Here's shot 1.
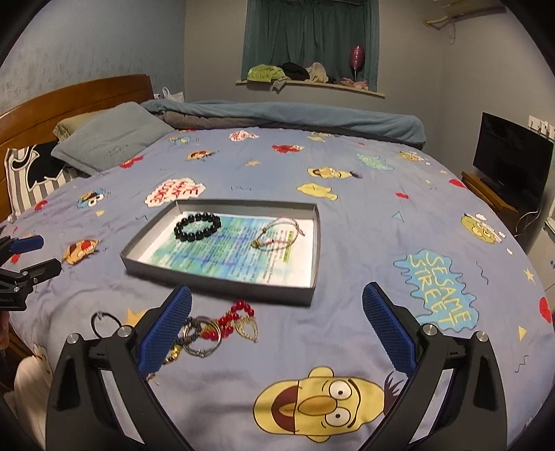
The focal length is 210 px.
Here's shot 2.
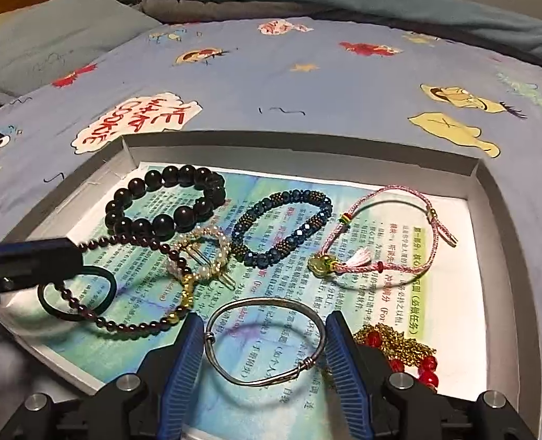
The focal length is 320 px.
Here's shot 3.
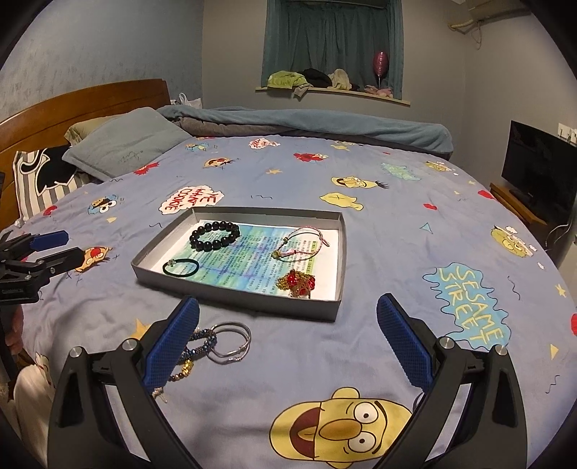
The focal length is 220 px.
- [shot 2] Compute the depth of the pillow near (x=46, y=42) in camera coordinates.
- 0.648 m
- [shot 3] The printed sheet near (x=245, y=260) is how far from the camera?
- 0.327 m
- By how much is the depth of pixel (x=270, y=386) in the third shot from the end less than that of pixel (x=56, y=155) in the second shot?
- 0.160 m
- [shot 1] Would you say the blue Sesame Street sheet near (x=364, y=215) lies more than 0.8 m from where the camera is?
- No
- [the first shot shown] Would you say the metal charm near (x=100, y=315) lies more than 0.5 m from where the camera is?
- No
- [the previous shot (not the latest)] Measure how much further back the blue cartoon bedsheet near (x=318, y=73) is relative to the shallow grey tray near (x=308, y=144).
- 0.220 m
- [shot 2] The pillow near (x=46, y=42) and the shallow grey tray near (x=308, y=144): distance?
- 0.916 m
